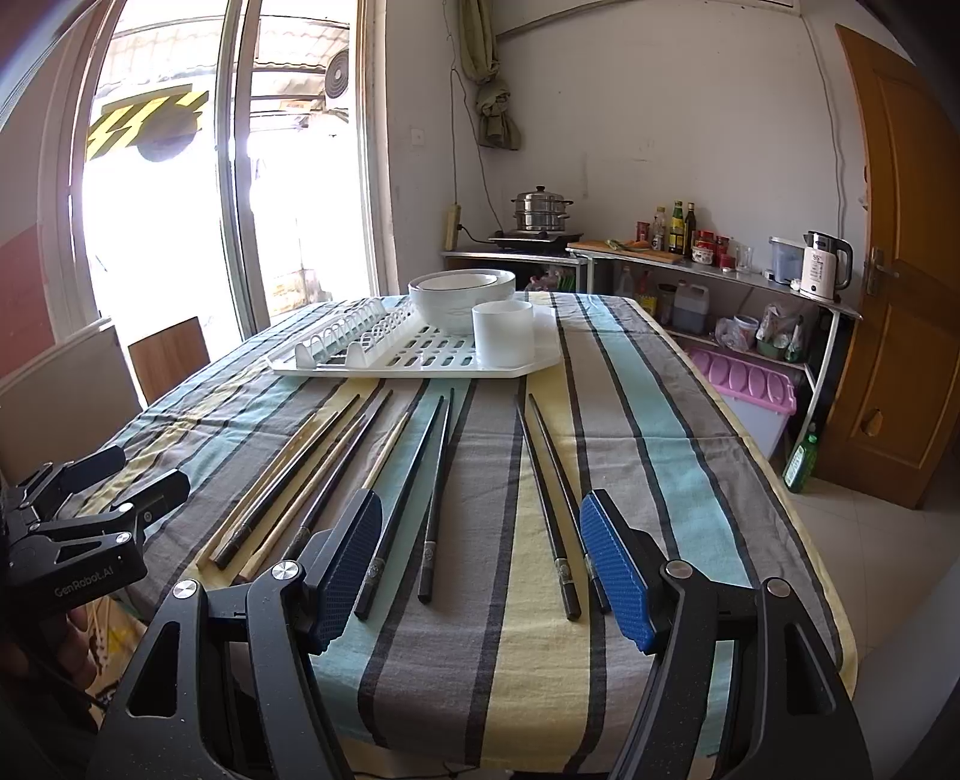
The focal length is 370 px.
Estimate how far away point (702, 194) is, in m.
1.255
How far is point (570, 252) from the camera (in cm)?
137.4
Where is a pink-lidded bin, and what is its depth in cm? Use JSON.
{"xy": [761, 399], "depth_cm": 105.3}
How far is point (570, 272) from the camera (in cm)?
147.0
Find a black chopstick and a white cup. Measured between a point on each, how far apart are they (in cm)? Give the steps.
Black chopstick: at (541, 423), depth ≈ 32.0 cm
White cup: at (501, 323), depth ≈ 38.0 cm
Difference in the image plane ≈ 10.5 cm
Depth difference = 38.0 − 32.0 = 6.0 cm
Distance = √(difference in the image plane² + depth difference²) = √(10.5² + 6.0²) = 12.1 cm
